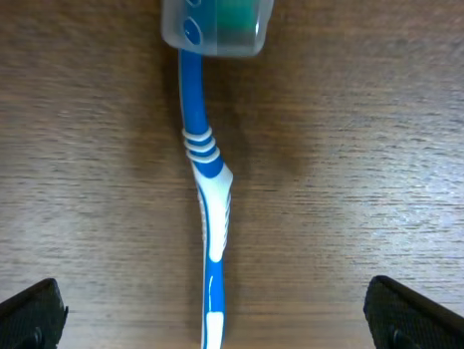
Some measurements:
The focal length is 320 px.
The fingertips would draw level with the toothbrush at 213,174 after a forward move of 1.6cm.
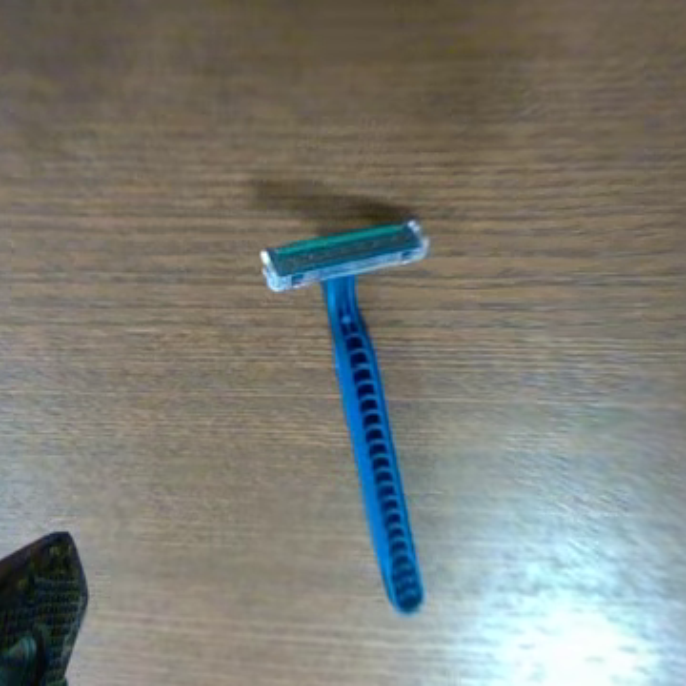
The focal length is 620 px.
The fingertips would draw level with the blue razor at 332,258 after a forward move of 8.6cm.
